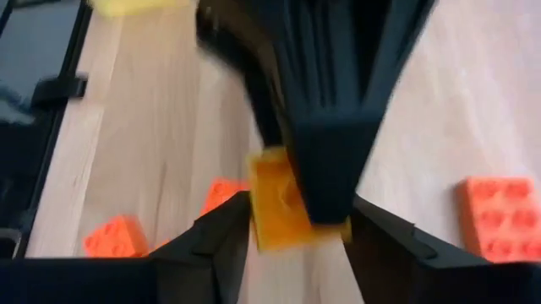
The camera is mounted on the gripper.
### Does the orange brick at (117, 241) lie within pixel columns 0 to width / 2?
yes

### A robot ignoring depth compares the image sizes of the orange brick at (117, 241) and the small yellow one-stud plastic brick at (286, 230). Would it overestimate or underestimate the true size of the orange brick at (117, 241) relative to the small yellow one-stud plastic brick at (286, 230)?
underestimate

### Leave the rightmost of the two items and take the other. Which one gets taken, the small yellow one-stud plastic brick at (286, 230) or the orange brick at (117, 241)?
the orange brick

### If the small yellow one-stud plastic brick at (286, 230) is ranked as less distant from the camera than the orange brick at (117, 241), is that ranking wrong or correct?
correct

